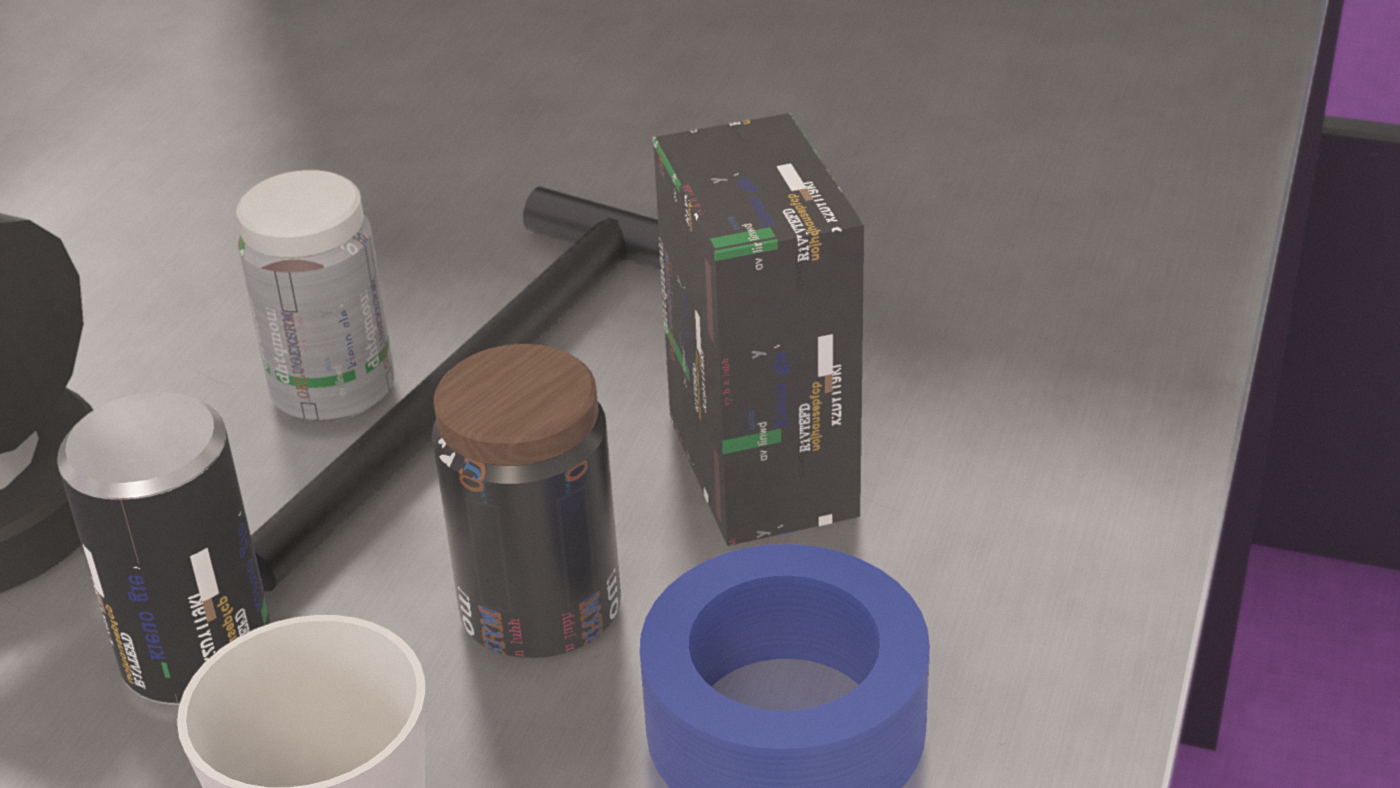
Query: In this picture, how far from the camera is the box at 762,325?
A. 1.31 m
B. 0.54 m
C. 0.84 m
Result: C. 0.84 m
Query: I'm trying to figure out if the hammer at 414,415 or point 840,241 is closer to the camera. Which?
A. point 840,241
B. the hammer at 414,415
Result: A. point 840,241
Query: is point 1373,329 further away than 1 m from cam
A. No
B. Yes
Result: B. Yes
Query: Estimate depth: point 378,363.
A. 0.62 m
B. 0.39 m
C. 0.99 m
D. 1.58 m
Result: C. 0.99 m
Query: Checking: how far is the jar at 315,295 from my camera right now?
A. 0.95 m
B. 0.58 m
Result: A. 0.95 m
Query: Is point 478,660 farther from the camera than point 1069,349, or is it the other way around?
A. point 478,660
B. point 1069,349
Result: B. point 1069,349
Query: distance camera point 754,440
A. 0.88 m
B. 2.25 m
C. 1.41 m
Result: A. 0.88 m
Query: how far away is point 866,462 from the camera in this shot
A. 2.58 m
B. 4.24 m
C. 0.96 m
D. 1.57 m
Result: C. 0.96 m
